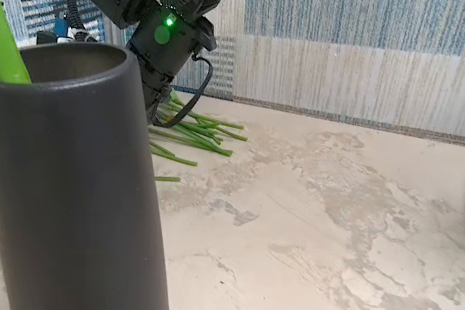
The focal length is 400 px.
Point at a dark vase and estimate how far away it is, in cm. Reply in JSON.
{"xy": [79, 270], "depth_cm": 18.6}
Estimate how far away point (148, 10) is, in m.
0.380
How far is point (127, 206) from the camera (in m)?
0.184
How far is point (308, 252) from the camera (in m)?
0.403
